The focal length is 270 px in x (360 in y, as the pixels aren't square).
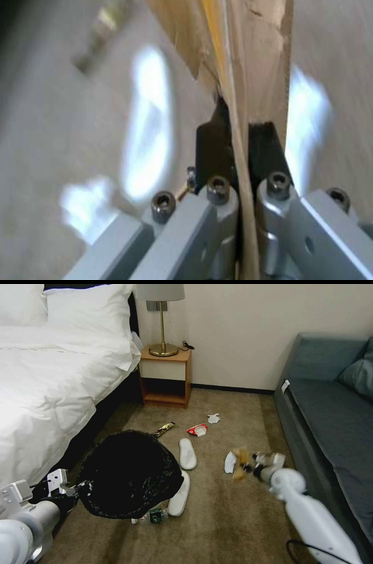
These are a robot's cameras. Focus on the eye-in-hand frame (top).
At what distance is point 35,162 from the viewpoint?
671mm

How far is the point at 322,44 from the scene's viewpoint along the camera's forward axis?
439mm

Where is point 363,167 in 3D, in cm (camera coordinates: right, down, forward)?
(24.2, 2.9, 35.4)

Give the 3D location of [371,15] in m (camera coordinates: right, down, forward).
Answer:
(0.306, -0.154, 0.416)

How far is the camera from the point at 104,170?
22.22 inches

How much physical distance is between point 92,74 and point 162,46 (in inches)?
7.90

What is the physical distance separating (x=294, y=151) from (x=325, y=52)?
0.501ft

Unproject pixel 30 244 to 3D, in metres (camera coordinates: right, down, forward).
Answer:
(-0.323, 0.160, 0.591)

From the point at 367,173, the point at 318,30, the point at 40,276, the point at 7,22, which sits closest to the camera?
the point at 367,173

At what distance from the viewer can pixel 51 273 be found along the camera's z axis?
1.769 feet

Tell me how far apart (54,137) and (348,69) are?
0.638m

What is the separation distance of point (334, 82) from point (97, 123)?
48.3 centimetres

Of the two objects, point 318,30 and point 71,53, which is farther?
point 71,53

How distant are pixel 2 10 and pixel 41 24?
0.307m

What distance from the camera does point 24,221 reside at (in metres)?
0.622

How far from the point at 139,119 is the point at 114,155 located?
0.081m

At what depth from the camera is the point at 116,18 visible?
71.2cm

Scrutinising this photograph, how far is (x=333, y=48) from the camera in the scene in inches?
16.82

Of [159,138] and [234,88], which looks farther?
[159,138]

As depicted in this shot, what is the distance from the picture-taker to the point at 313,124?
0.382 meters

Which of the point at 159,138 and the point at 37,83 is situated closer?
the point at 159,138

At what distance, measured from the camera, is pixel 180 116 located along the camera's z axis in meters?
0.523

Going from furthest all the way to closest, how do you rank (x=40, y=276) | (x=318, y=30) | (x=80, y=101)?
(x=80, y=101), (x=40, y=276), (x=318, y=30)
